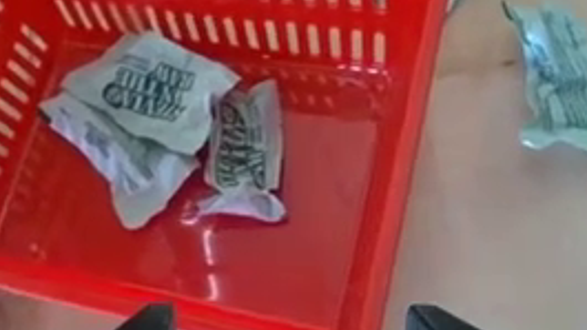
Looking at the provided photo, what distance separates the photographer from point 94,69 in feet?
0.787

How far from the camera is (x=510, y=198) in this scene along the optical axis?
0.220m

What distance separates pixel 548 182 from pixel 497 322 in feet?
0.148

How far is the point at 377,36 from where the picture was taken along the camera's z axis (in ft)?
0.733

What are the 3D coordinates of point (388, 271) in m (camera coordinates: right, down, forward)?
(0.021, 0.024, 0.159)

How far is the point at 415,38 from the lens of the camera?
192 mm

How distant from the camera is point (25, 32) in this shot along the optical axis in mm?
245

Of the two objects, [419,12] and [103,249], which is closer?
[419,12]

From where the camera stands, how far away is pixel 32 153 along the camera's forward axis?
24.6 cm

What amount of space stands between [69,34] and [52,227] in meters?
0.072

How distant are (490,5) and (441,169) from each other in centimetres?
6.0

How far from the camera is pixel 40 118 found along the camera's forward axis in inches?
9.69

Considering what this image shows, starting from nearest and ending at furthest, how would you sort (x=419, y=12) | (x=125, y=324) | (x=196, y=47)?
(x=125, y=324) → (x=419, y=12) → (x=196, y=47)

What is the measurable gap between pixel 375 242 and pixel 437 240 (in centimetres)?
6.0

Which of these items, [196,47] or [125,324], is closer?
[125,324]

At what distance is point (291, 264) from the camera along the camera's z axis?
0.218 metres

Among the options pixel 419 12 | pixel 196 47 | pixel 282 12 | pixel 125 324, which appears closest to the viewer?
pixel 125 324

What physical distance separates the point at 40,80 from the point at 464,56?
0.478 ft

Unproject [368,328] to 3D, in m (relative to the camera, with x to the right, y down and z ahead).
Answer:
(0.016, 0.035, 0.154)

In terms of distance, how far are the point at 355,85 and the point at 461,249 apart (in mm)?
63

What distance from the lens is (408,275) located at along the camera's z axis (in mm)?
215

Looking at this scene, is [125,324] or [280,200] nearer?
[125,324]

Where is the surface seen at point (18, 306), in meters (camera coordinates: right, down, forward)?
(-0.091, 0.047, 0.228)
